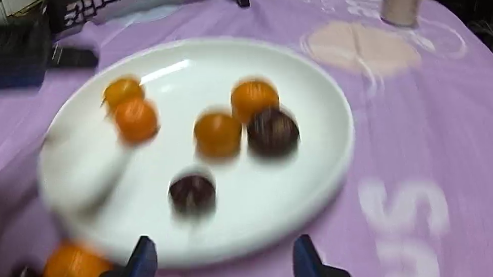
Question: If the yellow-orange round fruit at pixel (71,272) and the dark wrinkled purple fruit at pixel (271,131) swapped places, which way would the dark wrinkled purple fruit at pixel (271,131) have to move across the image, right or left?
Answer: left

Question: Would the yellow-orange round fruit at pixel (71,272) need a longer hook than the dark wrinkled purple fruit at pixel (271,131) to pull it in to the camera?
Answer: no

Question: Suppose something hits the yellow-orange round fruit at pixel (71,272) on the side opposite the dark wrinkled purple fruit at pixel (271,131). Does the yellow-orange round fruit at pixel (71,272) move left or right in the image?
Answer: right

